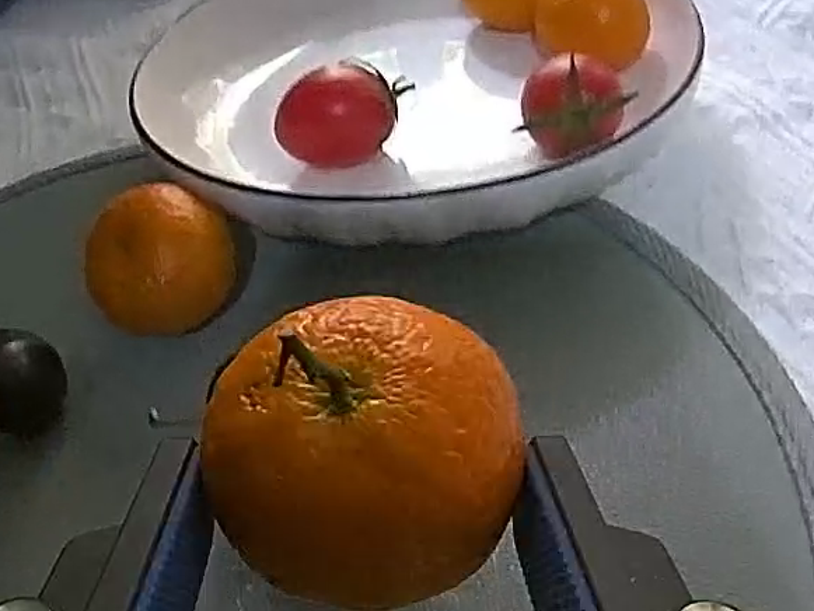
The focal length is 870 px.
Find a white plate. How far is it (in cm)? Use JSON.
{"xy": [415, 196], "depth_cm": 19.3}
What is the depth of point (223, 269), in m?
0.209
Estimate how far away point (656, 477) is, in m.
0.165
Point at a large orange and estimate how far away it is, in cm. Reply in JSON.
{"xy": [360, 430], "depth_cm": 9.9}
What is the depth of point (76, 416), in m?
0.206
